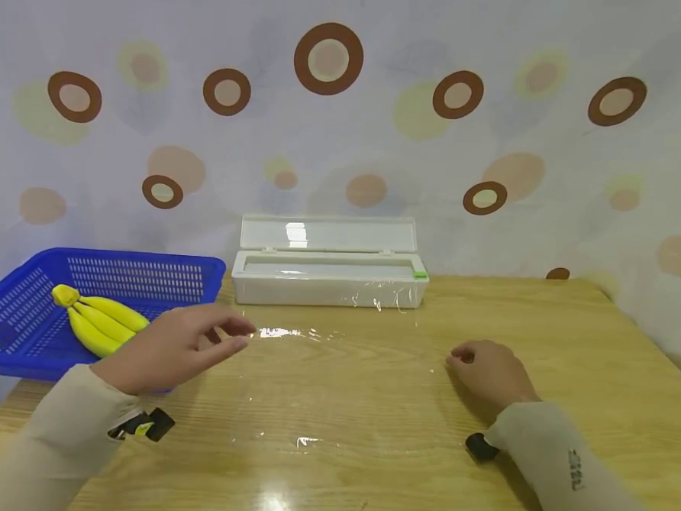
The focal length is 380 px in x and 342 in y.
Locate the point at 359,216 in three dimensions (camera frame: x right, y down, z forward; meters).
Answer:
(0.036, -0.084, 0.746)

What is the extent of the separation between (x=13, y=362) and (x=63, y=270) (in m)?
0.19

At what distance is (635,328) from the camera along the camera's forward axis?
705 millimetres

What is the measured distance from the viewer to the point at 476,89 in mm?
620

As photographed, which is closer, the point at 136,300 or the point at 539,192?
the point at 136,300

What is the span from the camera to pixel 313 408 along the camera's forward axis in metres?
0.52

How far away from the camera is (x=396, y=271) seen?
0.68 metres

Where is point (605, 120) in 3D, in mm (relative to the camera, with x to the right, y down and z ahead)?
(404, -230, 649)

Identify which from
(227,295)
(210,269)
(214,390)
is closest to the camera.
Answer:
(214,390)

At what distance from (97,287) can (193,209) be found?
0.763 feet

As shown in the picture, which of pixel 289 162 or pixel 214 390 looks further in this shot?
pixel 289 162

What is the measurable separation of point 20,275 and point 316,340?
0.51 meters

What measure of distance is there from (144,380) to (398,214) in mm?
554

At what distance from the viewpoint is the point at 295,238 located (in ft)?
6.92

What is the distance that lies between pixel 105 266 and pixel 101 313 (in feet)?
0.36

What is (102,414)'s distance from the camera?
0.930ft

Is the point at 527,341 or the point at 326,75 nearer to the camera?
the point at 326,75

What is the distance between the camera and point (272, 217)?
72.6 centimetres

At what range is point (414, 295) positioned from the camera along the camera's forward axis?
0.67 meters

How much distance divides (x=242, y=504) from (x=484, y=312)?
0.52 m

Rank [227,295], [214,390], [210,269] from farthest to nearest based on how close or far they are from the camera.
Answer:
[227,295], [210,269], [214,390]

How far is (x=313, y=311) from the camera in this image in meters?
0.69

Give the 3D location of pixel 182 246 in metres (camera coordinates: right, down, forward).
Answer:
(-0.313, -0.021, 0.718)
